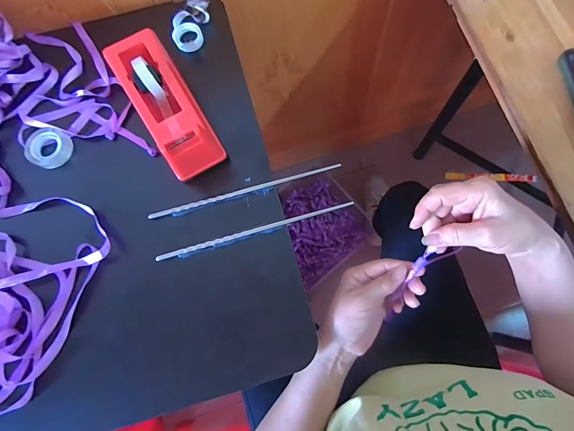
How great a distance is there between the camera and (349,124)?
101.0cm

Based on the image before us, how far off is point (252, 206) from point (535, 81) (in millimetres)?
402

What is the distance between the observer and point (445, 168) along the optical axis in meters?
1.06

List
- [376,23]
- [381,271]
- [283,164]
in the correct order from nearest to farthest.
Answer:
1. [381,271]
2. [376,23]
3. [283,164]

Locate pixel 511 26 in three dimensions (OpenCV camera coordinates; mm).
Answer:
(313, -264, 423)

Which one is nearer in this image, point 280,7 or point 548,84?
point 548,84

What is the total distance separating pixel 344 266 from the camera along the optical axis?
3.100 feet

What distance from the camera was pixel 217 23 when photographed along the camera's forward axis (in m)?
0.44

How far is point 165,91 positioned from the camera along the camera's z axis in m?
0.35

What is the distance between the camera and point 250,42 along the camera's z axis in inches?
24.55

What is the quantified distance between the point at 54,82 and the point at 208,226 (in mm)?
285

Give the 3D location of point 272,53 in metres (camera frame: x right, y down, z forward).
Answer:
(-0.027, -0.328, 0.657)

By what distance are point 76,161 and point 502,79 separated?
56.0 centimetres

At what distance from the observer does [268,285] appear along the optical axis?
0.35 meters

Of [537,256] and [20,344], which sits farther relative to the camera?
[20,344]

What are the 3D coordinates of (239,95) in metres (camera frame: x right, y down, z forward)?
(-0.060, -0.155, 0.422)

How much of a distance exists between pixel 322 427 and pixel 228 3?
2.002 ft

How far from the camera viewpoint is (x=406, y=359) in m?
0.57

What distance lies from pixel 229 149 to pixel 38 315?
0.27m

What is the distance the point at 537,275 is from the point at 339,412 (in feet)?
0.84

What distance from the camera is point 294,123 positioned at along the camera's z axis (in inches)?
38.22

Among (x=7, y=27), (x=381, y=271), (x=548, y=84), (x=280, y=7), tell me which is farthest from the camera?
(x=280, y=7)

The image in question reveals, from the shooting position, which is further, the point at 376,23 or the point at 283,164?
the point at 283,164
